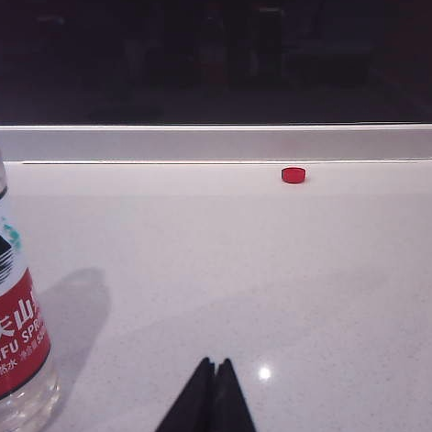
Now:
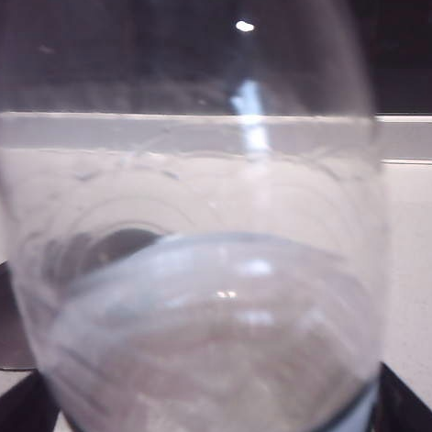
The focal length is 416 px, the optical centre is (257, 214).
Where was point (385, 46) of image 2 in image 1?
[201, 69]
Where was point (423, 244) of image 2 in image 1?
[211, 218]
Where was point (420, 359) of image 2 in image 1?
[172, 285]
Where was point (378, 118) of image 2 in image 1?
[202, 127]
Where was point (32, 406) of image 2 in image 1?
on the gripper
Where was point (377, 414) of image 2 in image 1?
on the gripper
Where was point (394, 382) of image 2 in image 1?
on the gripper
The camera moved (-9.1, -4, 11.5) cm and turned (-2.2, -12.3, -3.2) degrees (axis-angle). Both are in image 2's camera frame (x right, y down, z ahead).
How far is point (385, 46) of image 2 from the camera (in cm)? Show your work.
In image 1: (201, 69)
Lens distortion: small
Without the rotation = (201, 69) rotated by (2.2, 12.3, 3.2) degrees = (299, 51)
Parallax in x = 299 - 385 = -86 px
Pixels from centre = 299 - 257 = 42 px
Depth = (focal length × move right - pixels from centre × move ahead) / parallax = (416 × (-9.1) - 42 × 11.5) / (-86) = (-3785.6 - 483) / (-86) = -4268.6 / (-86) = 49.6 cm
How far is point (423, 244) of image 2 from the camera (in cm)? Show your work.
In image 1: (211, 218)
Lens distortion: small
Without the rotation = (211, 218) rotated by (2.2, 12.3, 3.2) degrees = (301, 202)
Parallax in x = 301 - 423 = -122 px
Pixels from centre = 301 - 257 = 44 px
Depth = (focal length × move right - pixels from centre × move ahead) / parallax = (416 × (-9.1) - 44 × 11.5) / (-122) = (-3785.6 - 506) / (-122) = -4291.6 / (-122) = 35.2 cm
